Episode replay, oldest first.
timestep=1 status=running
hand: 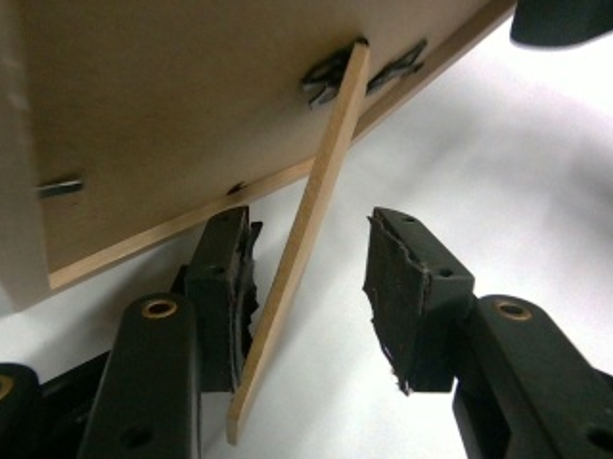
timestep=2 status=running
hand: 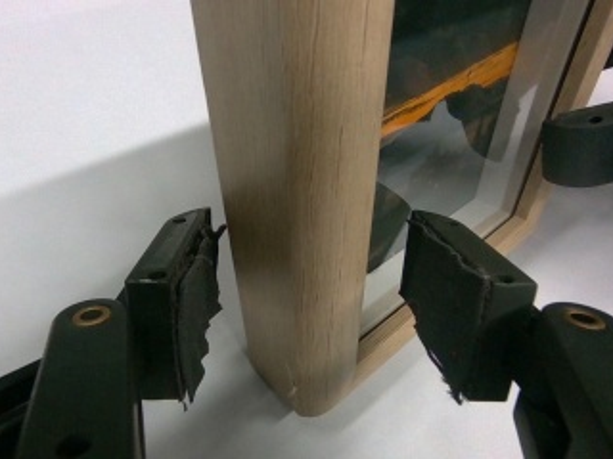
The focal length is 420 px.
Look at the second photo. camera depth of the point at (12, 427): 6 cm
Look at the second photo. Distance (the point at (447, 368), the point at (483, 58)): 7 cm
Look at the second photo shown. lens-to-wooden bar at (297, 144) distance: 6 cm
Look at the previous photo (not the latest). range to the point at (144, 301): 7 cm
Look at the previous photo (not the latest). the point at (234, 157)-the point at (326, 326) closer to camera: the point at (234, 157)
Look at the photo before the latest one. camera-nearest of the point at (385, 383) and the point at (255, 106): the point at (255, 106)
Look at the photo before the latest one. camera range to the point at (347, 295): 15 cm
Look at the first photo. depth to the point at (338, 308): 14 cm
